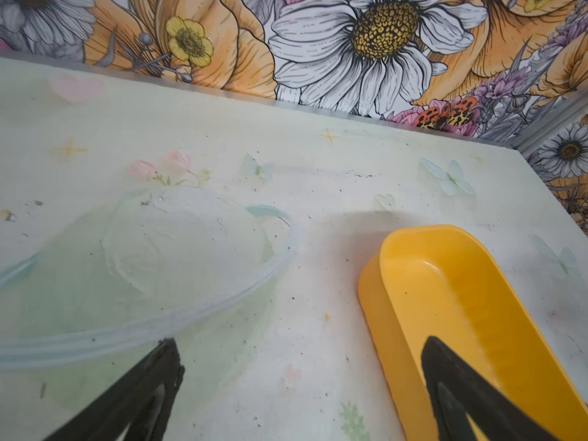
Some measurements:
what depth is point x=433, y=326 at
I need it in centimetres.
27.5

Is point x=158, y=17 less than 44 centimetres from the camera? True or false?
True

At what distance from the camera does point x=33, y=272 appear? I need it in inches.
8.0

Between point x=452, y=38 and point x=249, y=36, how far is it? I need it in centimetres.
33.0

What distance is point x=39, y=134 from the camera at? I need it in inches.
10.3

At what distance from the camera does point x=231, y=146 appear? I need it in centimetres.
32.8

